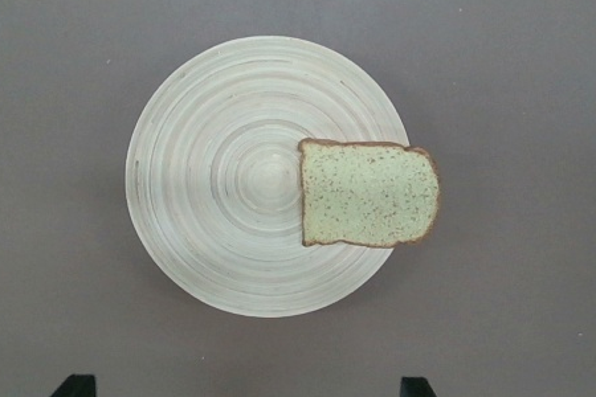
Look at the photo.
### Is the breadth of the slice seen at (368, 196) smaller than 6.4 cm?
No.

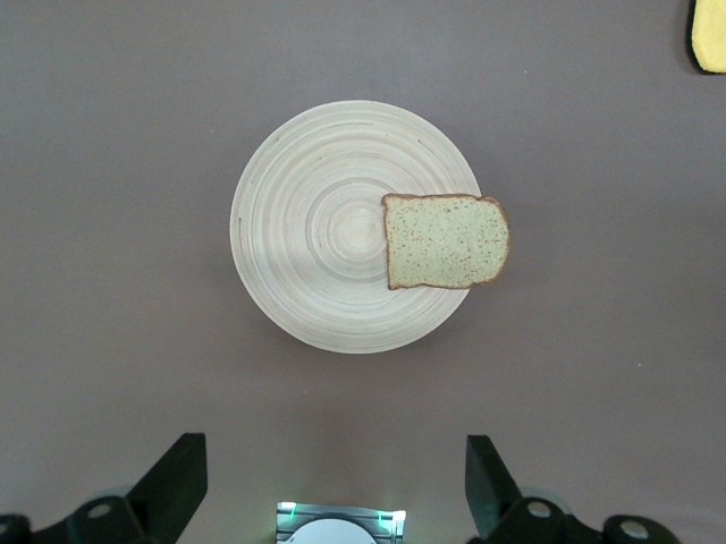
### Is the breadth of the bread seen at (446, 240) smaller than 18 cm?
Yes.

